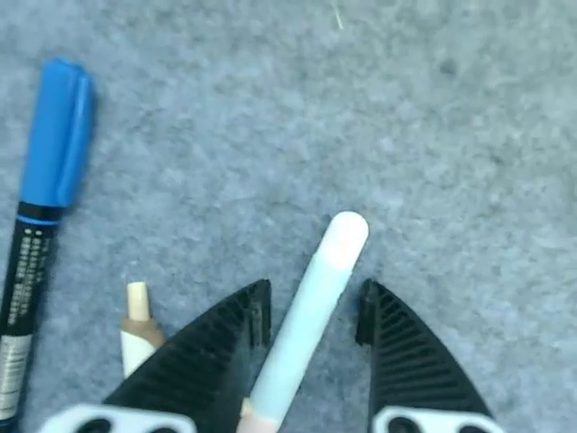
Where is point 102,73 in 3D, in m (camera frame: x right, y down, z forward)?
(-0.058, -0.042, 0.121)

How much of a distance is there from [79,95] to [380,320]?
0.336 ft

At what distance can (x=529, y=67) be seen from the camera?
0.371 ft

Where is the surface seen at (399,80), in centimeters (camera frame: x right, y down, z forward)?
(2.9, -3.9, 11.5)

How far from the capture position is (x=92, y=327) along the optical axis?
12.9cm

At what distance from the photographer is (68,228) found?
0.126 metres

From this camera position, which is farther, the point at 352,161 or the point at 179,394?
the point at 352,161

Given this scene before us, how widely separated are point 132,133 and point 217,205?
33 mm

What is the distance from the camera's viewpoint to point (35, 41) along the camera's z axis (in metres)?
0.122

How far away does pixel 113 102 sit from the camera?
121 mm

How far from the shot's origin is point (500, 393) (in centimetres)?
12.3

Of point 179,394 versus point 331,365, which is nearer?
point 179,394

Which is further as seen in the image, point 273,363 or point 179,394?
point 273,363

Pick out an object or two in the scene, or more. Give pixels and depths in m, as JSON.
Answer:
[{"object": "blue marker", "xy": [50, 153], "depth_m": 0.114}]

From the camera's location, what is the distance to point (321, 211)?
0.120 m

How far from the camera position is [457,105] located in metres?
0.115

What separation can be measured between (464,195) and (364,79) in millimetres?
44
